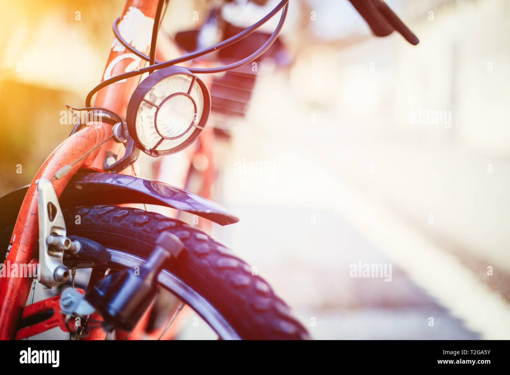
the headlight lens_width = 3 inches
